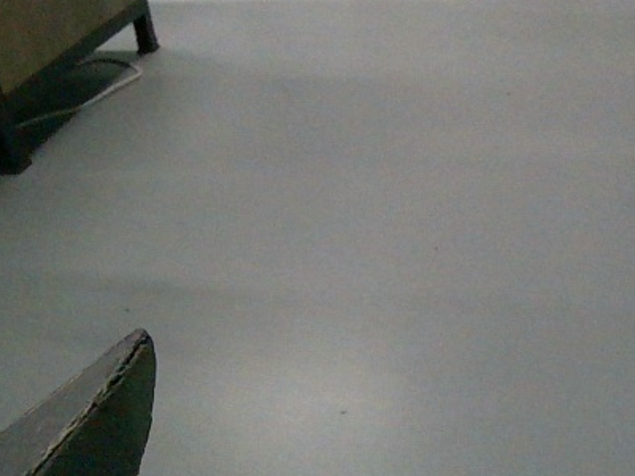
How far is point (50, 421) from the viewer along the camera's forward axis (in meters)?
0.079

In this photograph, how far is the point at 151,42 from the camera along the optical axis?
5.734 feet

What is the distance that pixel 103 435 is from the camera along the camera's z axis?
0.084 m

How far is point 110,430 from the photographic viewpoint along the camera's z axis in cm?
8.5
